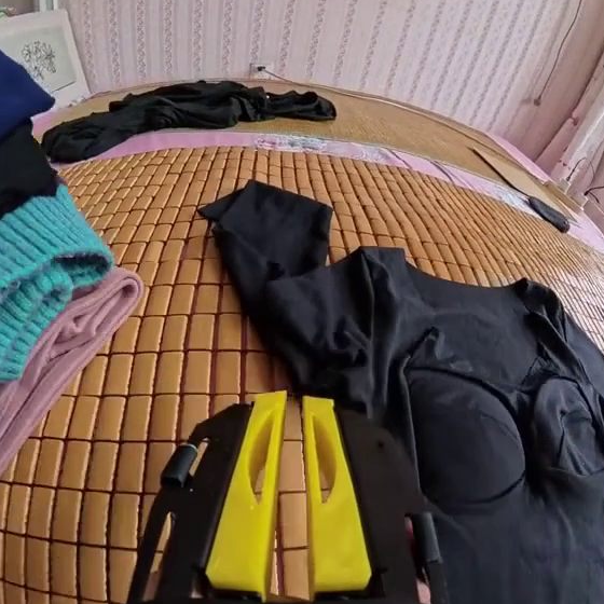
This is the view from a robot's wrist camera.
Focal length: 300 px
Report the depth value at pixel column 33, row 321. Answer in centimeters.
About 13.7 centimeters
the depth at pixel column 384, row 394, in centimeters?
About 21.9 centimeters
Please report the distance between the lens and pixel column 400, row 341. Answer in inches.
About 10.3 inches
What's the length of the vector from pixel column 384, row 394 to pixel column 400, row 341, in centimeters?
About 6.1 centimeters
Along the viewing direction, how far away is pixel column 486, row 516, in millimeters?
About 166 millimeters
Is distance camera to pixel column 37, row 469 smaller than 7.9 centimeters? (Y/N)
N
